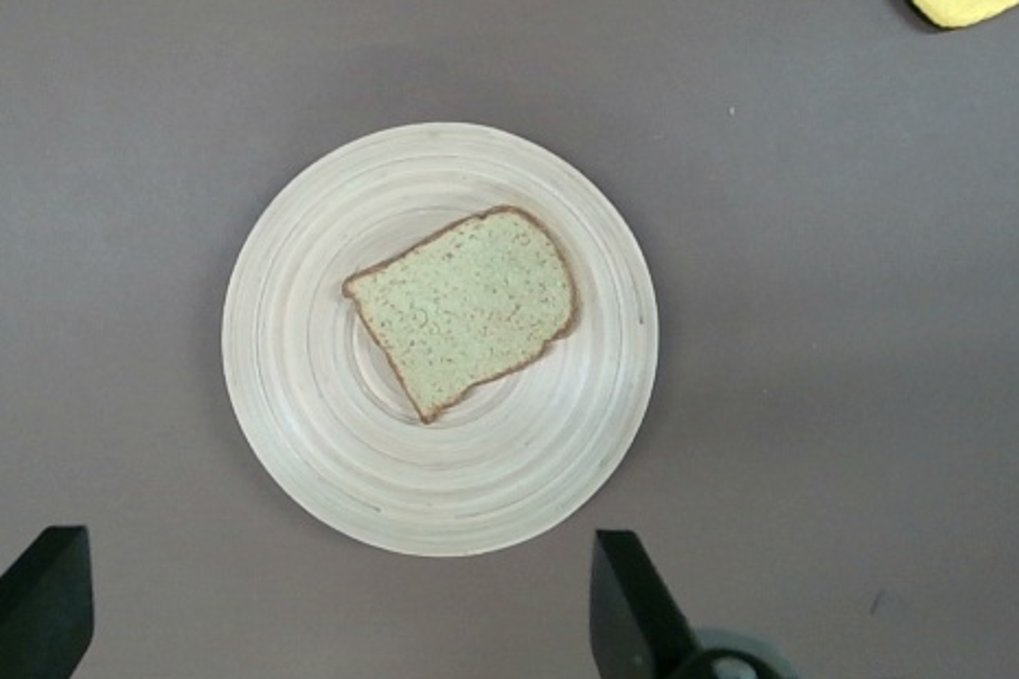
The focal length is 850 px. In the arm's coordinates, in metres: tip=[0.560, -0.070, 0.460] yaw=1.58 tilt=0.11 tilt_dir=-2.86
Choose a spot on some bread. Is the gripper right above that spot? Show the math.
Bread: pixel (467, 305)
Spot straight below the gripper: (400, 358)
Error right in the picture ≈ 0.047 m
Error up in the picture ≈ 0.037 m
Picture right, in the arm's axes = (cos(yaw), sin(yaw)) = (cos(1.58), sin(1.58)) = (-0.009, 1.000)
Picture up, in the arm's axes = (-sin(yaw), cos(yaw)) = (-1.000, -0.009)
Move = error right · picture right + error up · picture up = 0.047 · (-0.009, 1.000) + 0.037 · (-1.000, -0.009) = (-0.037, 0.047) m
Goal = tip + move = (0.560, -0.070) + (-0.037, 0.047) = (0.523, -0.023) m
Length of the move = √((-0.037)² + 0.047²) = 0.060 m
Lined up (within 0.02 m)? 0.060 ≥ 0.02, so no
